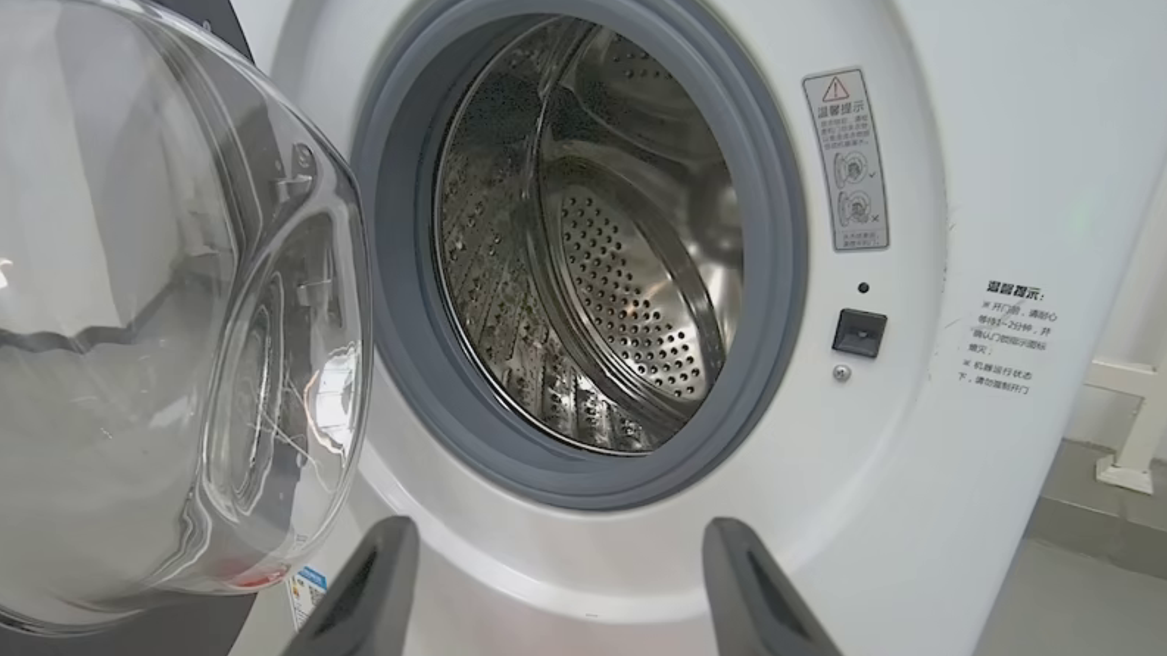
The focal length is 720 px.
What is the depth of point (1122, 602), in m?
0.907
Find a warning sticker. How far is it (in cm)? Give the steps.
Pixel: (836, 88)
Opposite edges: (833, 73), (866, 249)
Apparent size = √((866 − 833)² + (249 − 73)²) = 179 px
True size ≈ 8.2 cm
Depth = focal length × true size / apparent size = 720 × 8.2 / 179 = 33.0 cm
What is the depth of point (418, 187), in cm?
54.4
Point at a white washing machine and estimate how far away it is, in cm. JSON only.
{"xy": [751, 133], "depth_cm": 35.1}
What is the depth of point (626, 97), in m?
0.695
